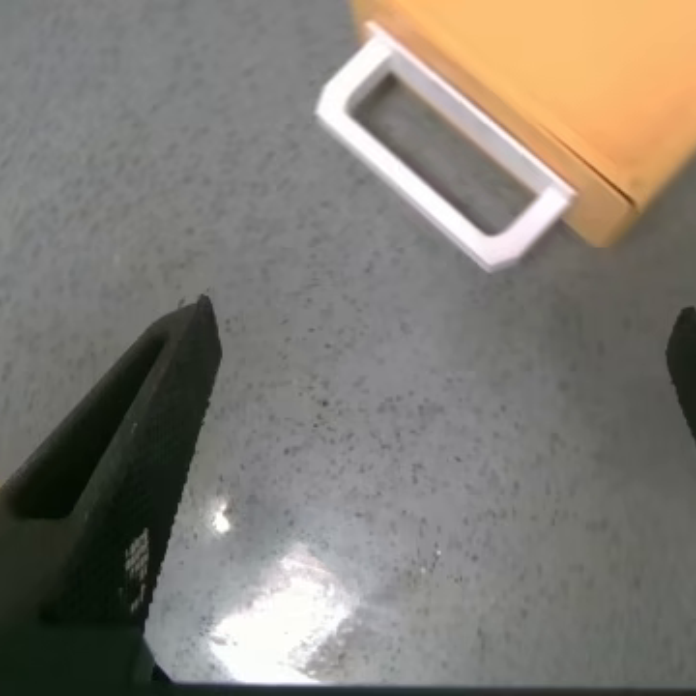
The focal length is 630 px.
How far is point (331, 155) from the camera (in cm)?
39.4
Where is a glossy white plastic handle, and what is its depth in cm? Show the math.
Pixel: (497, 250)
Edges: (342, 68), (538, 237)
Size in the image = √((538 - 342)² + (237 - 68)²) = 259 px
Actual size ≈ 14.7 cm
Depth = focal length × actual size / size in the image = 630 × 14.7 / 259 = 35.8 cm
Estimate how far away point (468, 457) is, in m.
0.36
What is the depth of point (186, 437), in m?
0.11
